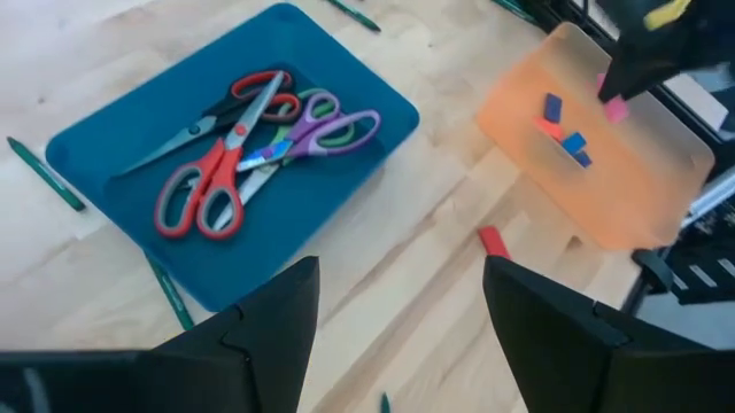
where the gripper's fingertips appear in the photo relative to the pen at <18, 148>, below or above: below
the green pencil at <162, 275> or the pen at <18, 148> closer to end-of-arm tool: the green pencil
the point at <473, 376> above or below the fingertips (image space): below
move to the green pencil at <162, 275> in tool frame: left by 18.4 cm; down by 10.1 cm; forward by 17.3 cm
